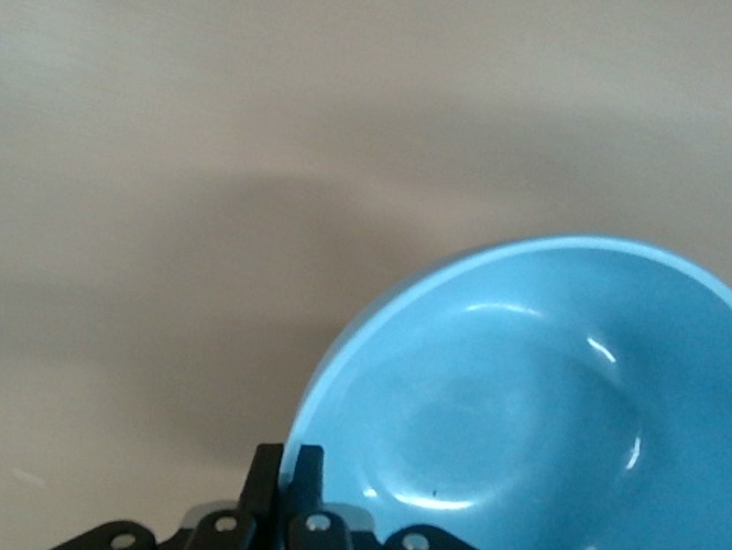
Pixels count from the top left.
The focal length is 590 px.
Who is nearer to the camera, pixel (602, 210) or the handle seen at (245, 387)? no handle in view
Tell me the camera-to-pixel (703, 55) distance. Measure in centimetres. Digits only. 25.1
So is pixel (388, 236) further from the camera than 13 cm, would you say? yes
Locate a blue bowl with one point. (562, 426)
